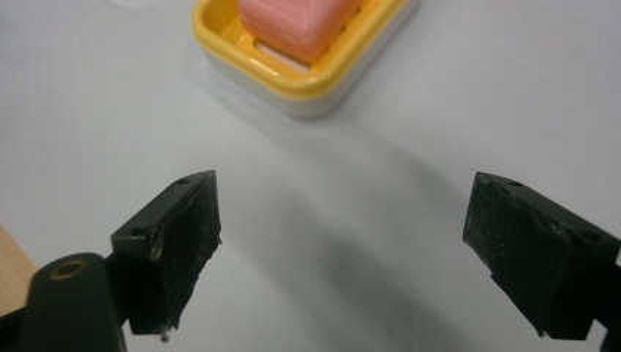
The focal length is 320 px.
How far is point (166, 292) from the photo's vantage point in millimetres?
66

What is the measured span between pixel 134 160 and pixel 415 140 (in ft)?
0.538

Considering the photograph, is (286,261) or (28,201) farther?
(28,201)

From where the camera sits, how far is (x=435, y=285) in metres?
0.155

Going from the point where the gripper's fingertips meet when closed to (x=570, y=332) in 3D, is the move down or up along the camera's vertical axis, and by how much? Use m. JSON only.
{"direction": "down", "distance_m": 0.027}

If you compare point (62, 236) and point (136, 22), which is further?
point (136, 22)

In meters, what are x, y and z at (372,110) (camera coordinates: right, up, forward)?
(0.037, 0.038, 0.187)

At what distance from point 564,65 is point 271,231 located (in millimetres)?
199

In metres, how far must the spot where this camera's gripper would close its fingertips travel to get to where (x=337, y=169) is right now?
0.066

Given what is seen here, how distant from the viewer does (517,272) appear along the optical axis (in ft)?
0.249

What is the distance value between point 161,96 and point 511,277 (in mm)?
204

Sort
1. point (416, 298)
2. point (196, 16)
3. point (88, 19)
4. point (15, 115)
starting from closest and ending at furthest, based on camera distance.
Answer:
1. point (416, 298)
2. point (196, 16)
3. point (15, 115)
4. point (88, 19)

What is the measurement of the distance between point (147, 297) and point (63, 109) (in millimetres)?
198

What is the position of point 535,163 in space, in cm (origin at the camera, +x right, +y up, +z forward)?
(12.2, 0.7, 17.1)

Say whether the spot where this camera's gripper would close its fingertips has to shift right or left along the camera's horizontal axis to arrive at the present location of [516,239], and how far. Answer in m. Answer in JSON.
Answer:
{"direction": "right", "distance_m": 0.041}

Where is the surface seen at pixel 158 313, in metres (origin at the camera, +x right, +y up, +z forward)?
(-0.032, -0.029, 0.067)

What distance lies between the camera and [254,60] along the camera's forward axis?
0.161 m

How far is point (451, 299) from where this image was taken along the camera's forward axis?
152 millimetres

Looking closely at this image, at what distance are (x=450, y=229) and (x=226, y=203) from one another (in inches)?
4.70

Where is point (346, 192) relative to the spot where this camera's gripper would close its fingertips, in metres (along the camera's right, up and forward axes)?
(0.011, -0.003, 0.060)

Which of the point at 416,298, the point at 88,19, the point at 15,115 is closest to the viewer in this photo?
the point at 416,298

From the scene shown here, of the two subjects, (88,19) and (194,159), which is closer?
(194,159)

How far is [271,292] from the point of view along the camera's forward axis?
0.158 meters

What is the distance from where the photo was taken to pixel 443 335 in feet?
0.484

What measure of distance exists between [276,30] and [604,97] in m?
0.189

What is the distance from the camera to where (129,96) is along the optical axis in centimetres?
20.3

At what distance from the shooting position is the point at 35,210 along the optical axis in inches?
7.14
